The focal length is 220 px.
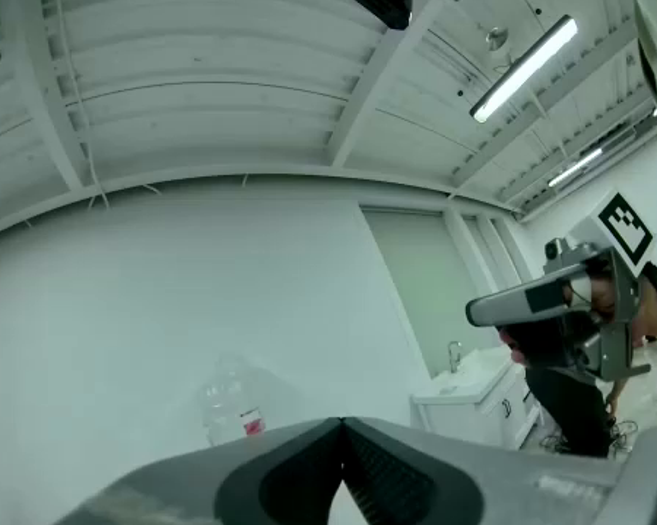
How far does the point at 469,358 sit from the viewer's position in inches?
64.47

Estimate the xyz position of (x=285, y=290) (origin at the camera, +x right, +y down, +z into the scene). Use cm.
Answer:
(-25.9, 16.7, 129.8)

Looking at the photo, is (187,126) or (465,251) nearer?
(187,126)

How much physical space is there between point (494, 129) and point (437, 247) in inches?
58.61

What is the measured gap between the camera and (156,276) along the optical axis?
107.6 cm

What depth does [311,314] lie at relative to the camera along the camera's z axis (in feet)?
4.20

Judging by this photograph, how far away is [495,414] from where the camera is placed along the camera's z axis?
925 millimetres

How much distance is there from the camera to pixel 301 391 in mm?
1032

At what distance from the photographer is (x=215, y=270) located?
1214mm

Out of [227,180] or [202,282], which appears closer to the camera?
[202,282]

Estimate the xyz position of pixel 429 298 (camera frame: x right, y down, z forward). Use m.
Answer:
(0.953, 0.314, 1.931)

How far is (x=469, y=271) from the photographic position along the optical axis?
2.42 metres

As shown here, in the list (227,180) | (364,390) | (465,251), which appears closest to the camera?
(364,390)

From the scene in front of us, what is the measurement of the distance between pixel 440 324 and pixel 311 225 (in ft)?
4.67

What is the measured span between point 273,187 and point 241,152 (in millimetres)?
348

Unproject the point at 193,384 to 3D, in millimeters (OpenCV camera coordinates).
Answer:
(-679, 576, 879)

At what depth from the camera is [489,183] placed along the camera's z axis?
279.4 centimetres

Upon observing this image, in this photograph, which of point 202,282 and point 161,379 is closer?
point 161,379

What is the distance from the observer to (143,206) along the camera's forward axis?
1246 millimetres

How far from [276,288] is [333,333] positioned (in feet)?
1.44

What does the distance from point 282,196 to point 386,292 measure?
1.06m

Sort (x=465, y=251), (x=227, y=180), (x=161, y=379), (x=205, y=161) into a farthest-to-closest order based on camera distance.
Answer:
(x=465, y=251), (x=227, y=180), (x=205, y=161), (x=161, y=379)

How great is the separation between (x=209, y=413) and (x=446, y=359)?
5.982 feet
